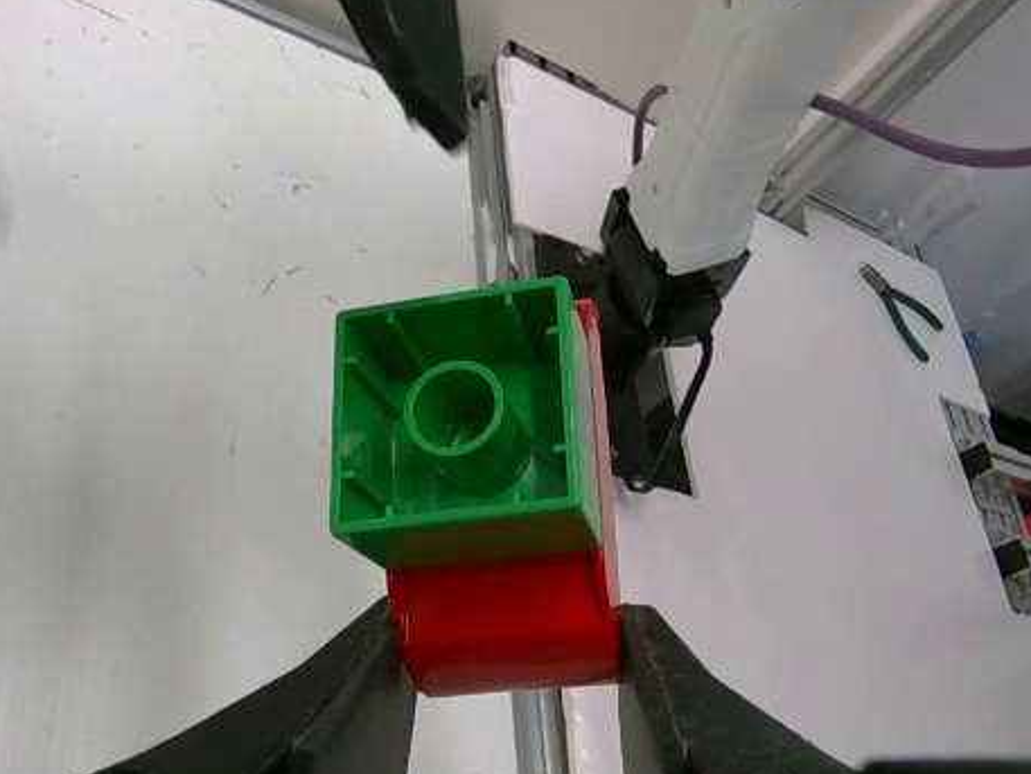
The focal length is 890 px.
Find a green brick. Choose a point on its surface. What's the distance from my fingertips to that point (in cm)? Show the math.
Where the fingertips would meet: at (517, 623), depth ≈ 14.9 cm
Green brick: at (463, 452), depth ≈ 11.2 cm
Forward = object depth - fingertip depth = 11.2 - 14.9 = -3.7 cm
Right of the fingertips ≈ -0.5 cm
Down from the fingertips ≈ -2.6 cm
Total distance = sqrt(forward^2 + right^2 + down^2) = sqrt((-3.7)^2 + (-0.5)^2 + (-2.6)^2) = 4.5 cm
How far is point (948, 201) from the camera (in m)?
1.008
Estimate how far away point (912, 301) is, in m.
0.964
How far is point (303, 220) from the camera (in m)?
0.554
